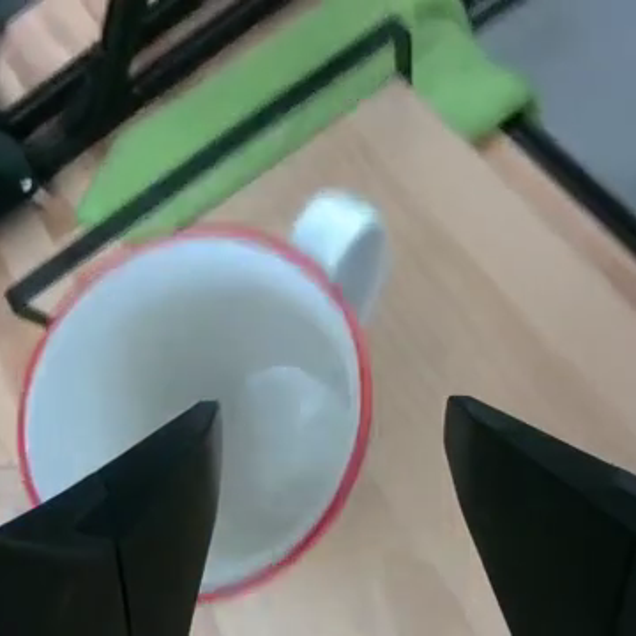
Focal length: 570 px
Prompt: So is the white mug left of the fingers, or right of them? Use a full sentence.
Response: From the hand's current position, the white mug is to the left.

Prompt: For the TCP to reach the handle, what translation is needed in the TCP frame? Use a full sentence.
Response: In gripper coordinates, the offset from the fingertips to the handle is 0.004 m to the right, 0.028 m up and 0.046 m forward.

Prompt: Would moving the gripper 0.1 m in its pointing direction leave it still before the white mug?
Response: no

